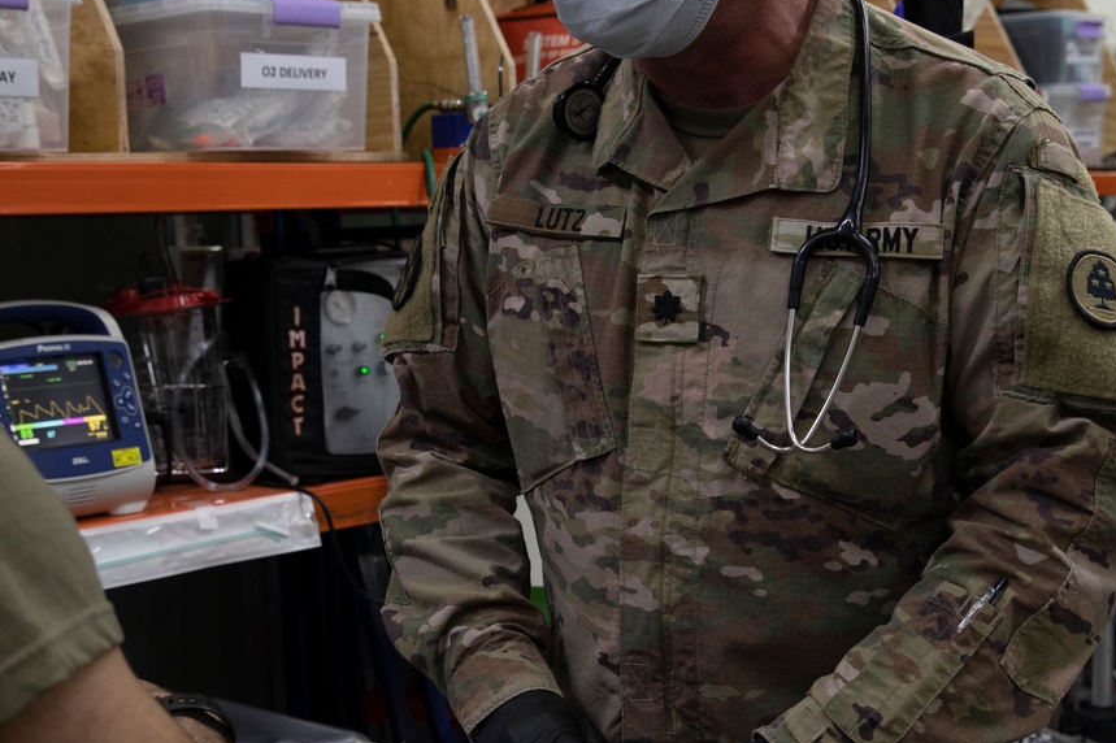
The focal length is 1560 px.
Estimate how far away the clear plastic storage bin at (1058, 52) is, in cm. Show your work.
Edges: (1006, 33), (1104, 33)
True size ~ 29.2 cm
Apparent size = 1104 - 1006 = 98 px
Depth = focal length * true size / apparent size = 1560 * 29.2 / 98 = 464.8 cm
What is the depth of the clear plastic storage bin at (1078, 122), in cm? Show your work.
Edges: (1088, 83), (1088, 168)
True size ~ 25.4 cm
Apparent size = 168 - 83 = 85 px
Depth = focal length * true size / apparent size = 1560 * 25.4 / 85 = 466.2 cm
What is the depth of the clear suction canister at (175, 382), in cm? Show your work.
Edges: (162, 288), (179, 477)
True size ~ 32.5 cm
Apparent size = sqrt((179 - 162)**2 + (477 - 288)**2) = 190 px
Depth = focal length * true size / apparent size = 1560 * 32.5 / 190 = 266.8 cm
